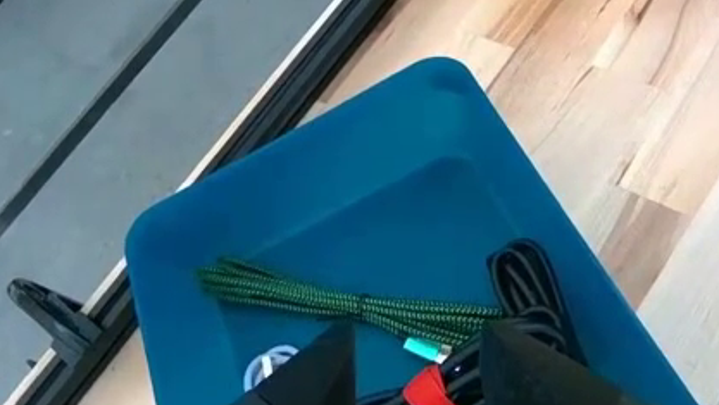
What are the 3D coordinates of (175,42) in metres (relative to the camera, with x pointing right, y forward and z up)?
(-0.576, 1.804, 0.498)

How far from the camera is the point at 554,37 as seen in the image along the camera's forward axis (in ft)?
1.098

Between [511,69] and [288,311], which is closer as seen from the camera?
[288,311]

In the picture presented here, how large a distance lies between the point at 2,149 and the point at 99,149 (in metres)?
0.406

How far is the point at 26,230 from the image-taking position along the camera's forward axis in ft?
5.304

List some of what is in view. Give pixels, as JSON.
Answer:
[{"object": "coiled black cable", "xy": [528, 280]}, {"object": "green braided cord", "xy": [333, 300]}]

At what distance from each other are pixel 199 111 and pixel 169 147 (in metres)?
0.133

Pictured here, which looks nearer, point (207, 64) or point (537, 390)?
point (537, 390)

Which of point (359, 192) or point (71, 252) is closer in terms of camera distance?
point (359, 192)

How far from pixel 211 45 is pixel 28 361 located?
3.334 ft

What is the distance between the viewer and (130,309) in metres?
0.322

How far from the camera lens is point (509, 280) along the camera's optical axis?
0.834 ft

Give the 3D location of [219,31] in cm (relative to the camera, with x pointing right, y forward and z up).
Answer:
(-42.4, 175.8, 51.6)

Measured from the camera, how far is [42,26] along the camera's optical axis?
2.078 metres

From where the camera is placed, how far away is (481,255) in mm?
287

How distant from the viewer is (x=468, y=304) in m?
0.276

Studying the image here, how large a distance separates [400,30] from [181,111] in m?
1.386

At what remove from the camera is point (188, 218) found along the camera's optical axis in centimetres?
28.8
